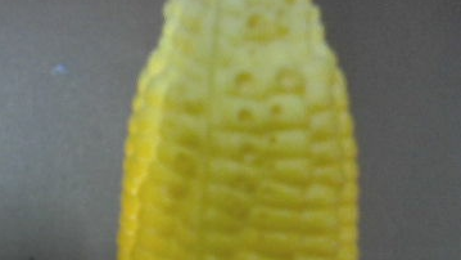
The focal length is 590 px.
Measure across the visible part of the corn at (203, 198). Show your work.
Actual span ≈ 4.3 cm
Edges: (121, 197), (356, 200)
Span in the image = √((356 - 121)² + (200 - 197)²) = 235 px
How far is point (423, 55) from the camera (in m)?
0.132
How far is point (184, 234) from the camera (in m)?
0.096
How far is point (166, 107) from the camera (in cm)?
9.4
